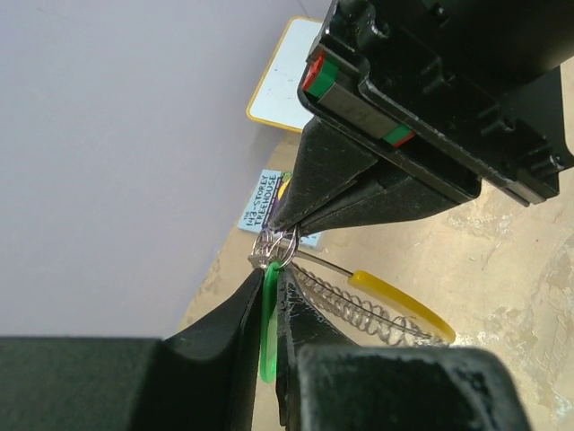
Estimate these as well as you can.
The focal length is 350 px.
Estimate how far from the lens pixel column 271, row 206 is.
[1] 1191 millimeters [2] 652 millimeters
2
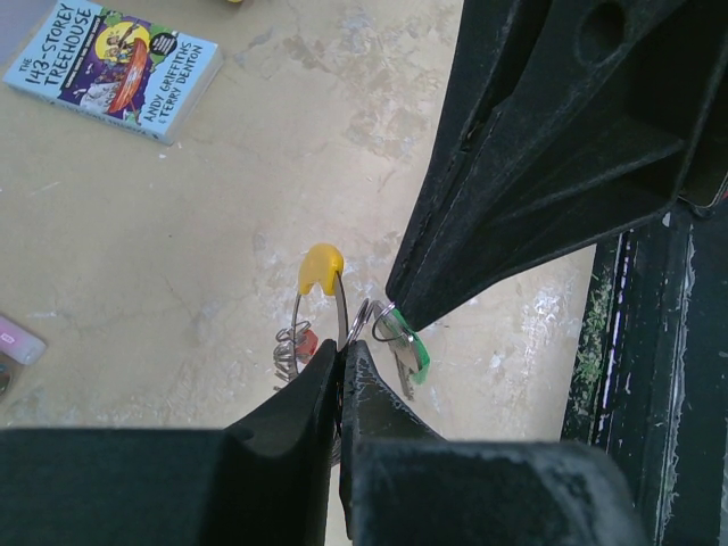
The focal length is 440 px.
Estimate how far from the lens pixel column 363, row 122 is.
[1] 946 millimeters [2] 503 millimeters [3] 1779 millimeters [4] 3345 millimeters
2
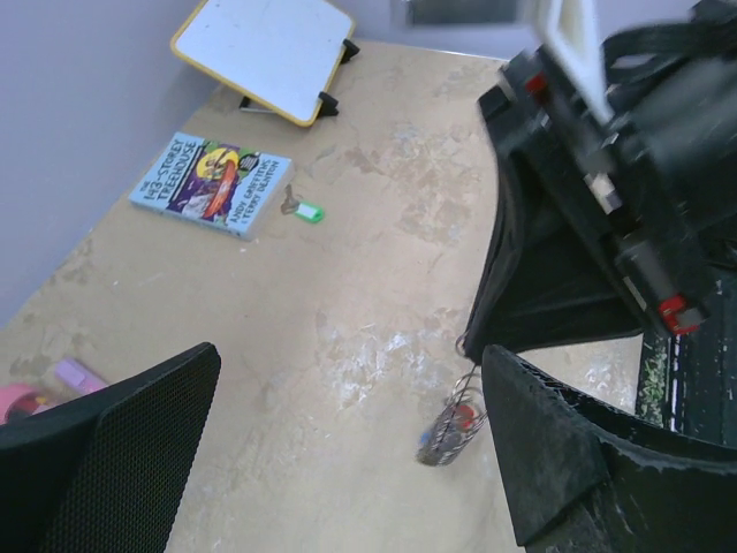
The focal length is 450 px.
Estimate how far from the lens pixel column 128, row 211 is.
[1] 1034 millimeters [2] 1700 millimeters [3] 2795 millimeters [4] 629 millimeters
4
